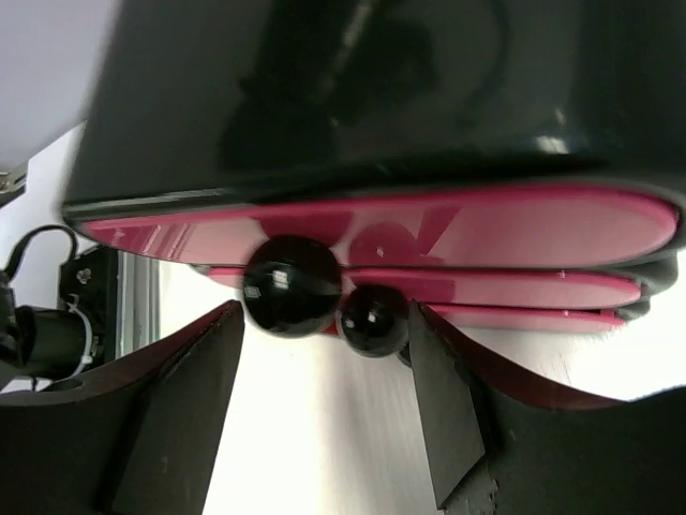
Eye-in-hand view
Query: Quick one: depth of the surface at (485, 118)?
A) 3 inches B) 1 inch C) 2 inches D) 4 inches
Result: A
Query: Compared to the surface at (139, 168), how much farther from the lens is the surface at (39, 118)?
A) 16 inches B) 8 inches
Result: A
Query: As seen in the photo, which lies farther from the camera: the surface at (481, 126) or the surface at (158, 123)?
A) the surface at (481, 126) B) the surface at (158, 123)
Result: B
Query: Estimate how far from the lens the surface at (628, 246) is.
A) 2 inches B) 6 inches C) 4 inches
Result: C
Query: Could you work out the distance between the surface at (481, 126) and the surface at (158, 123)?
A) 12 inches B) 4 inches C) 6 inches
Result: B
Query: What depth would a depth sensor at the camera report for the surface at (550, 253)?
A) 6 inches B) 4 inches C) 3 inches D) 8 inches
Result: B
